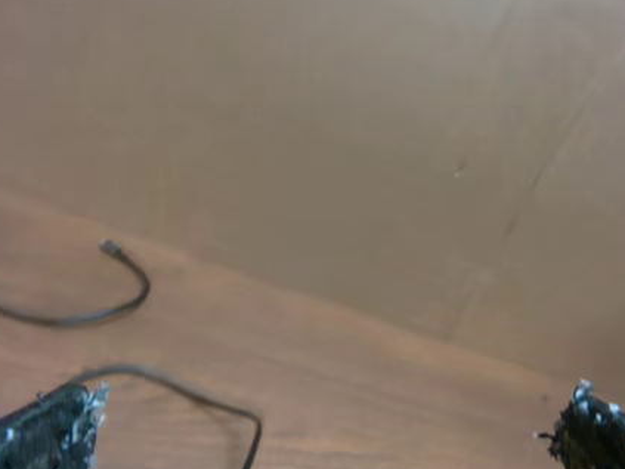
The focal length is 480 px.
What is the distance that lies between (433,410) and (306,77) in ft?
1.294

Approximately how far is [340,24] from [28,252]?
1.334 ft

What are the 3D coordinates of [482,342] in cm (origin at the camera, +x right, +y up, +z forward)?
(24.3, -15.4, 67.1)

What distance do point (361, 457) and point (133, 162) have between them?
1.374 feet

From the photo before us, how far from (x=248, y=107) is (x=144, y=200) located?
175mm

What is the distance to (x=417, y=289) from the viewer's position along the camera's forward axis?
0.643m

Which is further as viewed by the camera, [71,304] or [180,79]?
[180,79]

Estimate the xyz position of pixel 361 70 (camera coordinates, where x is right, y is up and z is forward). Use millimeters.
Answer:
(56, 187, 551)

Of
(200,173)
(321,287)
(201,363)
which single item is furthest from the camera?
(321,287)

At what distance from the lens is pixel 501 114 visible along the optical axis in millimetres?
566

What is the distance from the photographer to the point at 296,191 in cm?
59.8

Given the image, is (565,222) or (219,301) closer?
(219,301)

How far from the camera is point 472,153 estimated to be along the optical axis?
0.582 meters

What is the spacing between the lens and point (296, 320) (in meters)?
0.570

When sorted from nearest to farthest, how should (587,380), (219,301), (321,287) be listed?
(219,301) < (321,287) < (587,380)

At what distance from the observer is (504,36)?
537 millimetres

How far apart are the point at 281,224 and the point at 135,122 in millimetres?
209

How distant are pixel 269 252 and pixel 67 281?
0.780 feet

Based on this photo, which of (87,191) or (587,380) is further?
(587,380)

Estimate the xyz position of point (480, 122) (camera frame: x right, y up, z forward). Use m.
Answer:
(0.203, 0.135, 0.569)

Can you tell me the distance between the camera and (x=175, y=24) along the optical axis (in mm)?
536

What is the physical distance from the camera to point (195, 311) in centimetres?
51.1

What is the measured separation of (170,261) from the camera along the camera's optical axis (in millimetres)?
587
